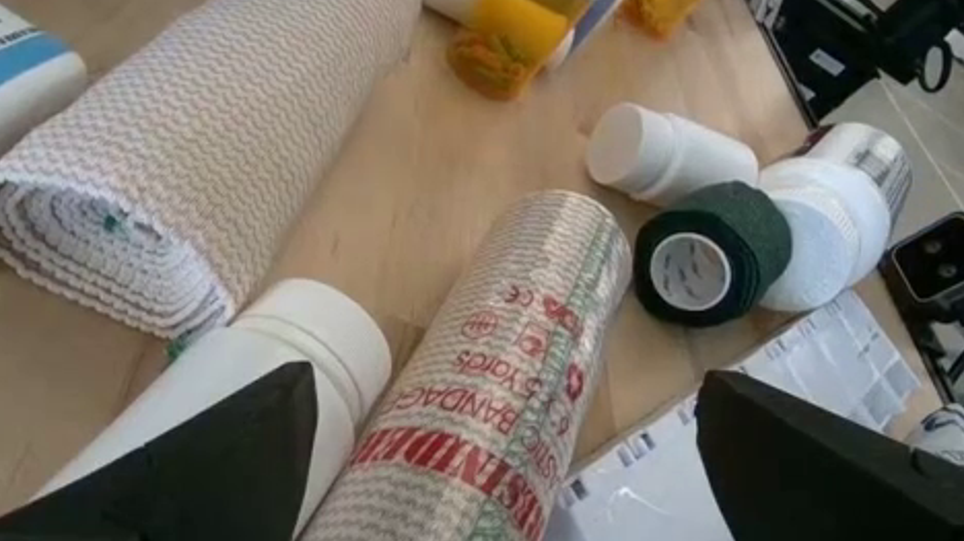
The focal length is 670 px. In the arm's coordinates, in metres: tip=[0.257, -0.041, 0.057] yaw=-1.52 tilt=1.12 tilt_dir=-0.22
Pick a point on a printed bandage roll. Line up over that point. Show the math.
Printed bandage roll: at (491, 412)
Spot straight below the gripper: (420, 463)
Error right in the picture ≈ 0.015 m
Error up in the picture ≈ 0.013 m
Picture right, in the arm's axes = (cos(yaw), sin(yaw)) = (cos(-1.52), sin(-1.52)) = (0.051, -0.999)
Picture up, in the arm's axes = (-sin(yaw), cos(yaw)) = (0.999, 0.051)
Move = error right × picture right + error up × picture up = 0.015 × (0.051, -0.999) + 0.013 × (0.999, 0.051) = (0.014, -0.014) m
Goal = tip + move = (0.257, -0.041) + (0.014, -0.014) = (0.271, -0.055) m
Length of the move = √(0.014² + (-0.014)²) = 0.01980 m
Lined up to begin with (within 0.02 m)? 0.01980 < 0.02, so yes
